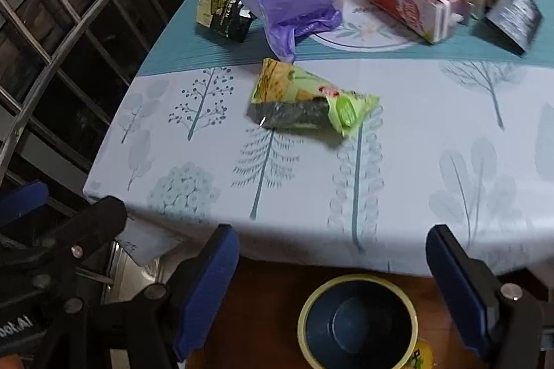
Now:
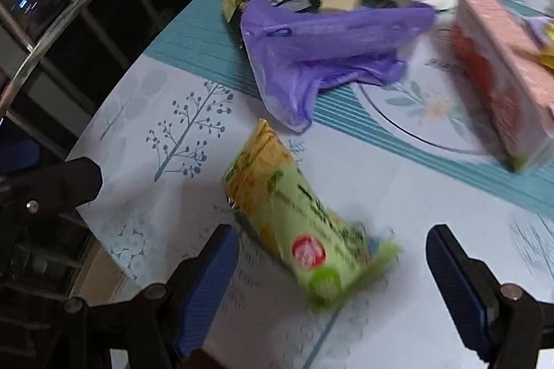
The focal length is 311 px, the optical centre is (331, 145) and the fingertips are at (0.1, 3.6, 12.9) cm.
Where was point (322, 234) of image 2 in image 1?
[332, 86]
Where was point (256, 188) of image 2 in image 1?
[281, 83]
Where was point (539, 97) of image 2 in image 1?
out of view
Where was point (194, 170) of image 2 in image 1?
[220, 119]
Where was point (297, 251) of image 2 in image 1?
[322, 91]
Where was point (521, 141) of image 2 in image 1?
[424, 21]
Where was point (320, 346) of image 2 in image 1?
[358, 175]
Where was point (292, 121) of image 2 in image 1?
[285, 54]
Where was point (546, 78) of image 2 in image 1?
out of view
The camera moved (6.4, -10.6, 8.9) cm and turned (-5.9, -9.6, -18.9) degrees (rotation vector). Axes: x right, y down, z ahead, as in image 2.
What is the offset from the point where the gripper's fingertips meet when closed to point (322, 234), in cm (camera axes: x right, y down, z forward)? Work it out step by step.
In image 1: (332, 86)
Lens distortion: small
Corrected for the turn = (332, 86) rotated by (5.9, 9.6, 18.9) degrees = (410, 63)
Disparity in y = 63 - 234 = -171 px
Pixels from centre = 63 - 145 = -82 px
Depth = (focal length * move down - pixels from centre * move ahead) / disparity = (311 * (-10.6) - (-82) * 8.9) / (-171) = (-3296.6 - (-729.8)) / (-171) = -2566.8 / (-171) = 15.0 cm
Right of the camera = (x - centre x) * depth / focal length = (322 - 331) * 15.0 / 311 = -0.4 cm
Down from the camera = (y - centre y) * depth / focal length = (234 - 145) * 15.0 / 311 = 4.3 cm
Offset = (right, down, depth) - fingertips = (-0.4, 4.3, 15.0) - (0.1, 3.6, 12.9) = (-0.5, 0.7, 2.1) cm
Between the fingers? no
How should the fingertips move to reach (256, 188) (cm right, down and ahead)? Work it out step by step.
In image 1: (281, 83)
Lens distortion: small
Corrected for the turn = (281, 83) rotated by (5.9, 9.6, 18.9) degrees = (360, 45)
Disparity in y = 45 - 188 = -143 px
Pixels from centre = 45 - 145 = -100 px
Depth = (focal length * move down - pixels from centre * move ahead) / disparity = (311 * (-10.6) - (-100) * 8.9) / (-143) = (-3296.6 - (-890)) / (-143) = -2406.6 / (-143) = 16.8 cm
Right of the camera = (x - centre x) * depth / focal length = (256 - 331) * 16.8 / 311 = -4.1 cm
Down from the camera = (y - centre y) * depth / focal length = (188 - 145) * 16.8 / 311 = 2.3 cm
Offset = (right, down, depth) - fingertips = (-4.1, 2.3, 16.8) - (0.1, 3.6, 12.9) = (-4.2, -1.3, 3.9) cm
Between the fingers? no
